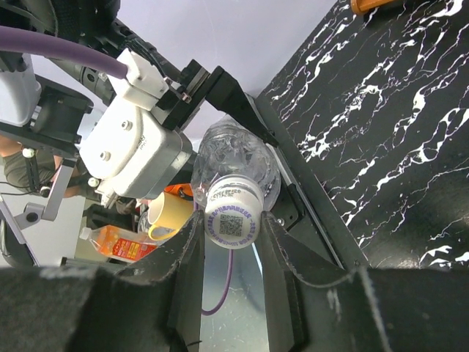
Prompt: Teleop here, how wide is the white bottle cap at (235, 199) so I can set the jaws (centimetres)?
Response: 2.7 cm

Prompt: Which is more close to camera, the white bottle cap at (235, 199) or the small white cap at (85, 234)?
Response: The white bottle cap

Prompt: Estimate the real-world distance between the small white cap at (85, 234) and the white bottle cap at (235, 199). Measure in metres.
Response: 0.741 m

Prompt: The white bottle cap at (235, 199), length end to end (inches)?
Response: 1.5 in

